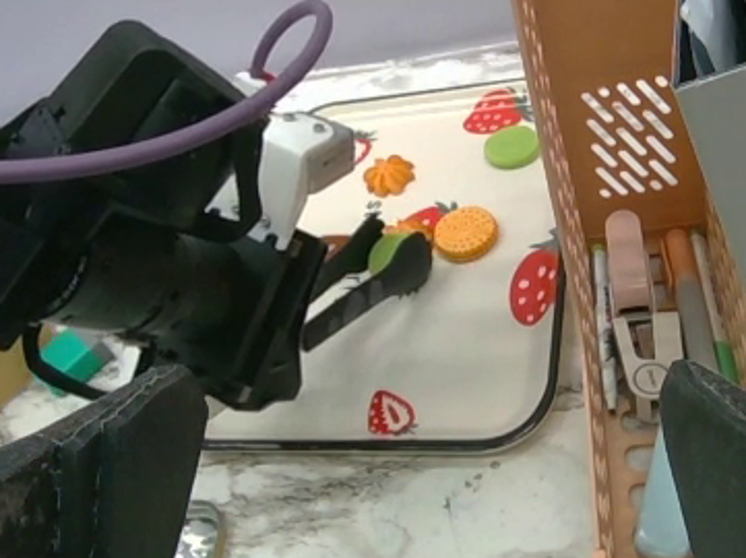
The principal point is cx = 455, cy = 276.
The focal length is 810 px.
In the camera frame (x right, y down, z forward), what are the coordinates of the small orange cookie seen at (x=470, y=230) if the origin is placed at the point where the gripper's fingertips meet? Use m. (0.017, -0.053, 0.444)
